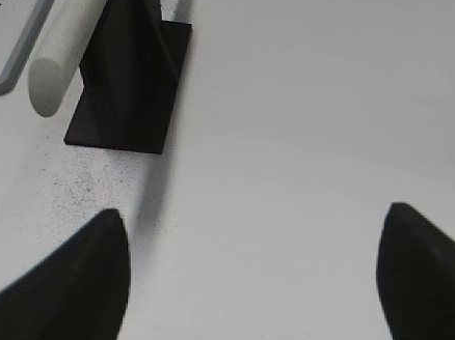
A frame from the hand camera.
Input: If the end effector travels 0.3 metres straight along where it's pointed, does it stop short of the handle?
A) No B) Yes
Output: A
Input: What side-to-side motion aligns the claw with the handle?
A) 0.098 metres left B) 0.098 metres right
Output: A
